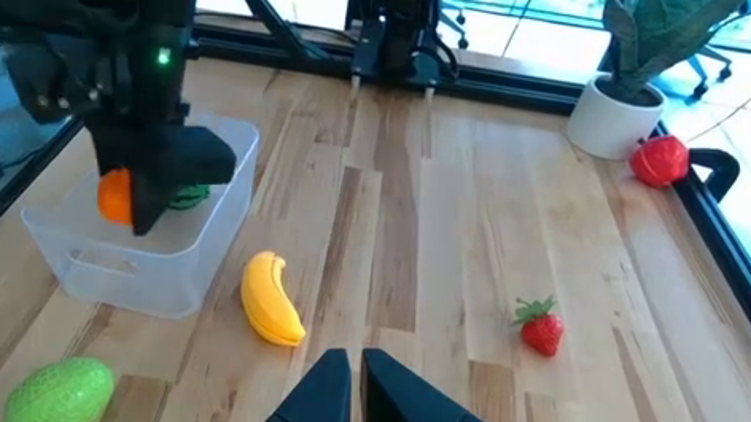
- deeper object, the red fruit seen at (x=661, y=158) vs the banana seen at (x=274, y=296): The red fruit
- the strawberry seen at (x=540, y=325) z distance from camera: 433 mm
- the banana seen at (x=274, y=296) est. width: 36 mm
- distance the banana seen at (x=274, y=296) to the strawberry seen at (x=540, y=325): 224 mm
